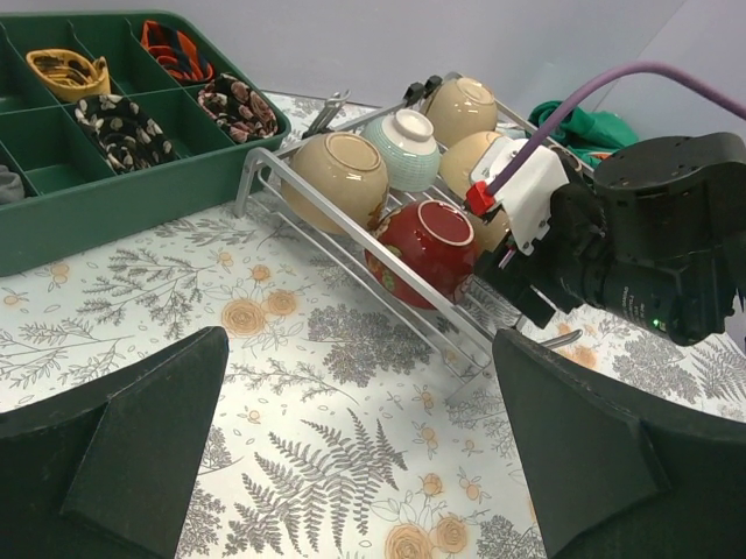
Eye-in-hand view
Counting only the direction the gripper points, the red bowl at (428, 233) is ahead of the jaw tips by 21.4 cm.
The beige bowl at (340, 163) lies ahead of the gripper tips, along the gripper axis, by 28.7 cm.
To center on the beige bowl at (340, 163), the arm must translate left.
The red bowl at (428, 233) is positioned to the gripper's right.
